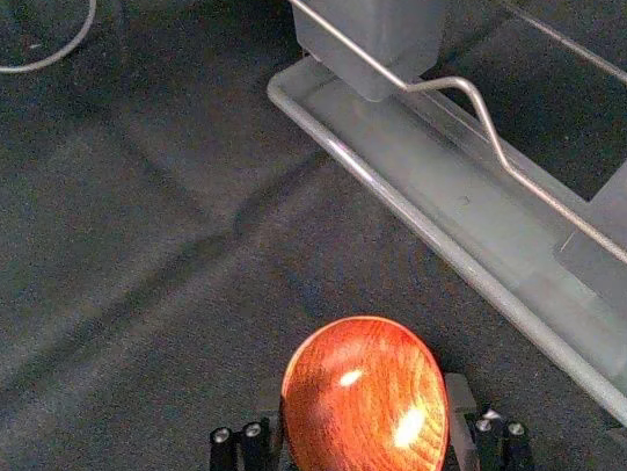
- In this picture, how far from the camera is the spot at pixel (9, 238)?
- 0.242 m
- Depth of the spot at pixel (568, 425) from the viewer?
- 0.186 m
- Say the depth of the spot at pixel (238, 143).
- 0.257 m
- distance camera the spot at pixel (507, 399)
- 0.192 m
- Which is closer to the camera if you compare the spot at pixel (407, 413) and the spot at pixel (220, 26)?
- The spot at pixel (407, 413)
